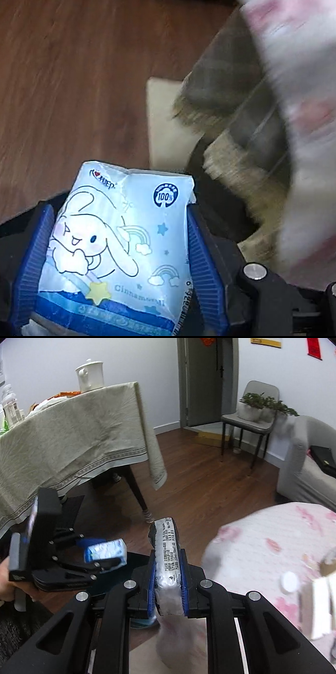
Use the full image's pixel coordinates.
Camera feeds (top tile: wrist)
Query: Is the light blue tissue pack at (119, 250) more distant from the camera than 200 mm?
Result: nope
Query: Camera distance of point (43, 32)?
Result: It's 81.2 cm away.
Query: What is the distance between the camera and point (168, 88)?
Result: Estimated at 82.4 cm.
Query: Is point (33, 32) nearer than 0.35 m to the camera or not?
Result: nope
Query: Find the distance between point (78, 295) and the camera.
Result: It's about 9.2 cm away.
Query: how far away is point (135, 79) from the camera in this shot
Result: Looks like 81.0 cm.
